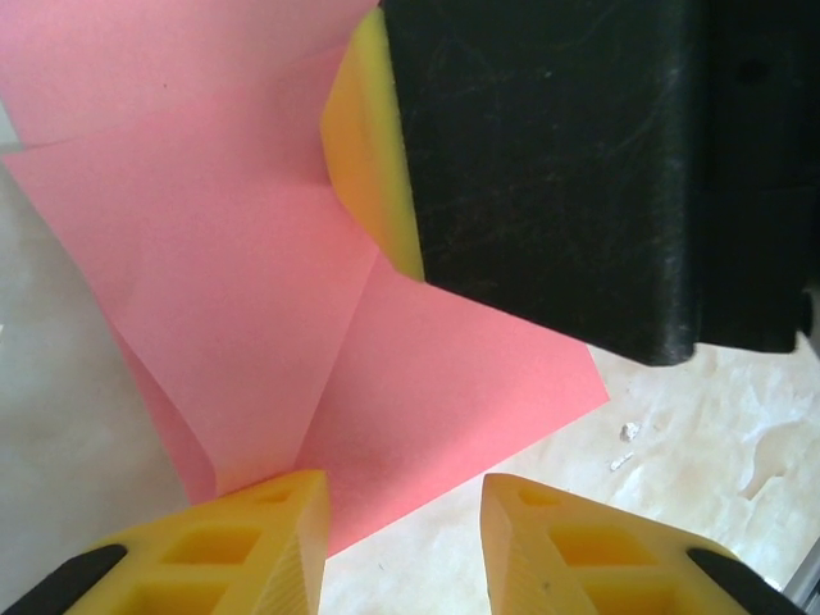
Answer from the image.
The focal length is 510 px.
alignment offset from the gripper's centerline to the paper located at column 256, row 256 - 2.9 cm left / 3.9 cm up
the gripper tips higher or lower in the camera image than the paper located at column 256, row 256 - lower
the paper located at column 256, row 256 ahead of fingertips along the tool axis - 1 inch
